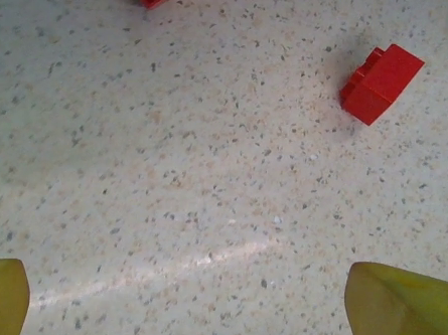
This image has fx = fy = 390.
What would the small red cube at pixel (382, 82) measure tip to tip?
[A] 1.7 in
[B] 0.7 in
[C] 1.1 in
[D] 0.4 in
[A] 1.7 in
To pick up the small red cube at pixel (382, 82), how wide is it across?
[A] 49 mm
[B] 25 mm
[B] 25 mm
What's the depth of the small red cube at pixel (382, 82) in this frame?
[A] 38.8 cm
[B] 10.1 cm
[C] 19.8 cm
[C] 19.8 cm
